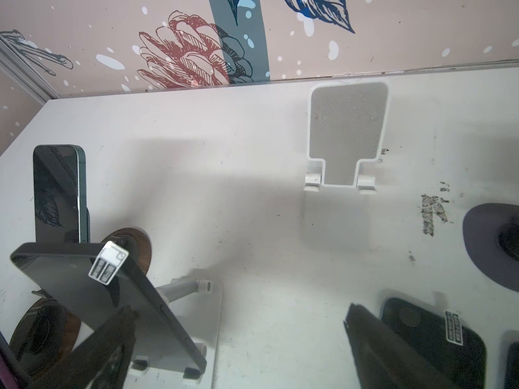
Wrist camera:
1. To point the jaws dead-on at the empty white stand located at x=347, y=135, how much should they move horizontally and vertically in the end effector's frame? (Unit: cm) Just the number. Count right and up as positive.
(9.8, 4.0)
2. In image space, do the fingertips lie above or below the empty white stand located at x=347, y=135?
below
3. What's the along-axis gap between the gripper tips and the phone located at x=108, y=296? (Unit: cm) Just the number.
2.1
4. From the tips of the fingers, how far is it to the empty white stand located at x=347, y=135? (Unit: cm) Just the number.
17.4
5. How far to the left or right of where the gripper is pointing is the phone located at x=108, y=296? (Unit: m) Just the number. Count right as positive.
-0.072
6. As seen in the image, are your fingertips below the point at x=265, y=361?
no
